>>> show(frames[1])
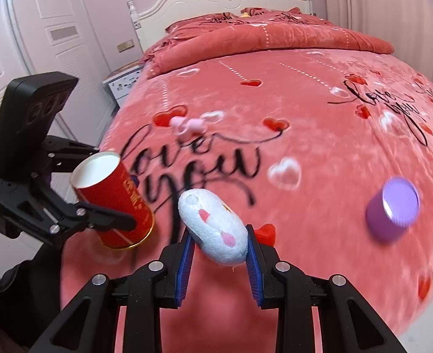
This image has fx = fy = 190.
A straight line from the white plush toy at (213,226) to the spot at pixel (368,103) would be 48.5 cm long.
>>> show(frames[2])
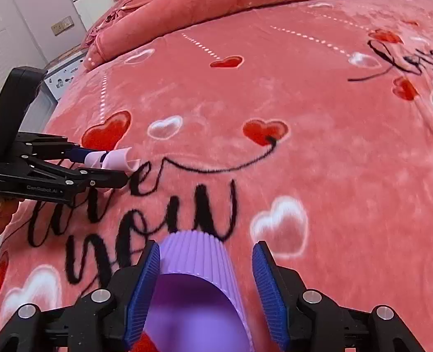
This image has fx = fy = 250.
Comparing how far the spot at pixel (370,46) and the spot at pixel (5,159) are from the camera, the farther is the spot at pixel (370,46).
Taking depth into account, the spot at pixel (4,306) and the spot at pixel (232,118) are 34.6 cm apart.
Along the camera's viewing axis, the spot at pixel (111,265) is 19.8 cm out.
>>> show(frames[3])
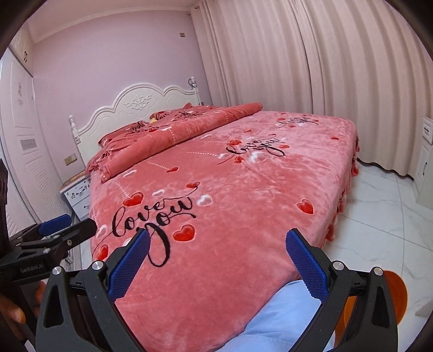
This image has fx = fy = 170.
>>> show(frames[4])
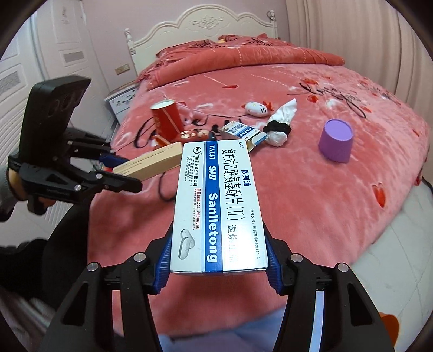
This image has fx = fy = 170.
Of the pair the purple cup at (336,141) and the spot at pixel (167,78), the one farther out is the spot at pixel (167,78).
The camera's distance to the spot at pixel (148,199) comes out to 23.6 cm.
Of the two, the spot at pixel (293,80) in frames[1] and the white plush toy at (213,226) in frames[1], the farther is the spot at pixel (293,80) in frames[1].
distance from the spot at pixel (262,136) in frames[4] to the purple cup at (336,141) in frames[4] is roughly 12.5 cm
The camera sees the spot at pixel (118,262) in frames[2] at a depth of 19.9 cm.
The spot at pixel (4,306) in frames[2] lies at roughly 17.8 cm from the camera.
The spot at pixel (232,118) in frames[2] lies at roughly 29.6 cm from the camera.
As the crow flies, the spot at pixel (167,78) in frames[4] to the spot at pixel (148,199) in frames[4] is 77.8 cm.
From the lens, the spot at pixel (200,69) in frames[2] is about 42.0 cm away.
